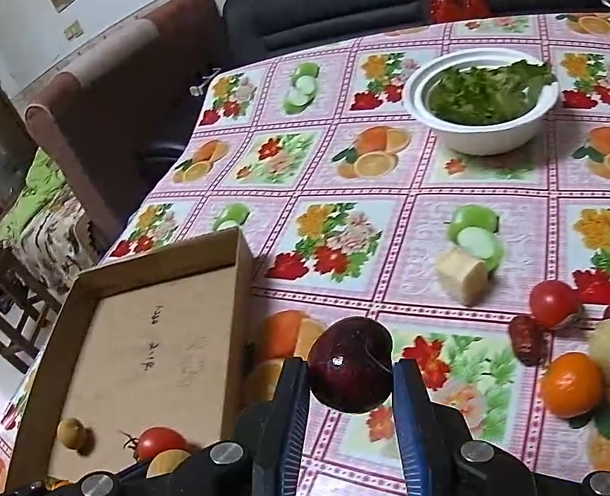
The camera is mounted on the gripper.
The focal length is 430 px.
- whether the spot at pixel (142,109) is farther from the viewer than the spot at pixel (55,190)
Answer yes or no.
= no
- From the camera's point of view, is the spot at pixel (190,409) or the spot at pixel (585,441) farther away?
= spot at pixel (190,409)
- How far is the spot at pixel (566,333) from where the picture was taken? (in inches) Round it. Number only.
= 9
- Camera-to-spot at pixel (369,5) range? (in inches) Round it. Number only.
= 52
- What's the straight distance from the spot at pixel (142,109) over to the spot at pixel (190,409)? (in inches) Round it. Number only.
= 56
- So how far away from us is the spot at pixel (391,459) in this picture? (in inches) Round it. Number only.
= 9
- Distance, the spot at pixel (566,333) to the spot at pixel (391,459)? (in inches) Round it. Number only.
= 5
